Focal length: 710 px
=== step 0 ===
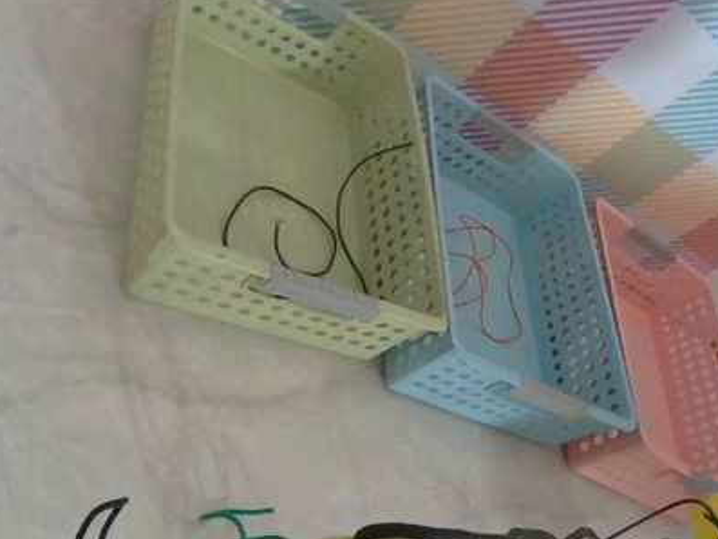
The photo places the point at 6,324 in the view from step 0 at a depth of thirty-eight centimetres.
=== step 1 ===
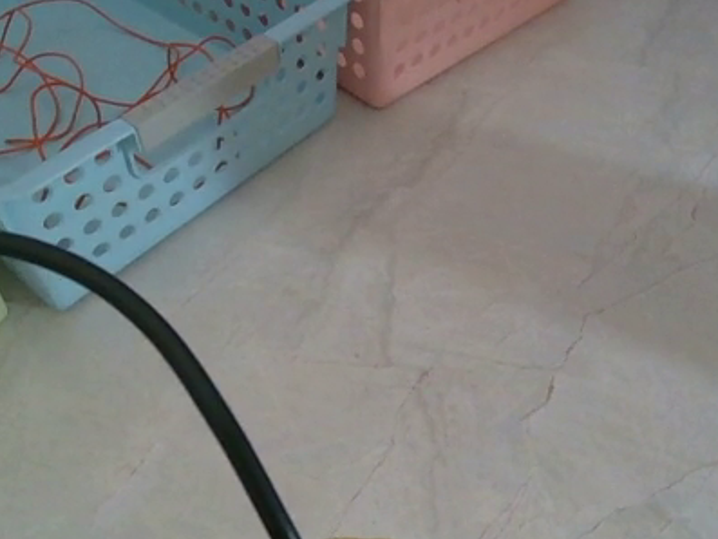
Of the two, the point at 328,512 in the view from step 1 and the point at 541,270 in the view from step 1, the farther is the point at 541,270 in the view from step 1.
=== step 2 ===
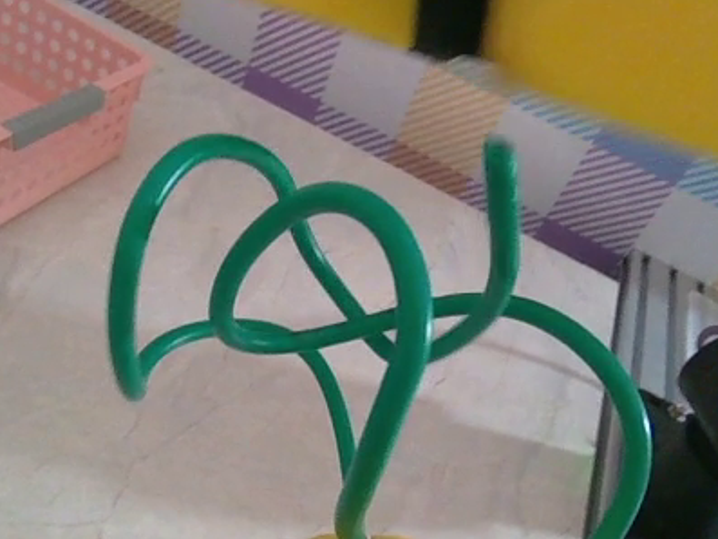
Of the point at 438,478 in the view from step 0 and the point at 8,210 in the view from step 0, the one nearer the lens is the point at 8,210 in the view from step 0.
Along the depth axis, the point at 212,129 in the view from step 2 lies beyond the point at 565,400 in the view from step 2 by eleven centimetres.
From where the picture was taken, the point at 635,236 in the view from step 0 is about seventy-eight centimetres away.
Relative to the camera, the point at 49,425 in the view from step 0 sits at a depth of thirty-six centimetres.
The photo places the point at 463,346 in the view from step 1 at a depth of thirty-two centimetres.
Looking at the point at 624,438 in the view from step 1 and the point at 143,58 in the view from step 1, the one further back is the point at 143,58 in the view from step 1.
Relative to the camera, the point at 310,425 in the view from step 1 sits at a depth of twenty-nine centimetres.
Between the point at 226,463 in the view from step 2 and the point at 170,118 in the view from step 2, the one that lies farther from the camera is the point at 170,118 in the view from step 2.
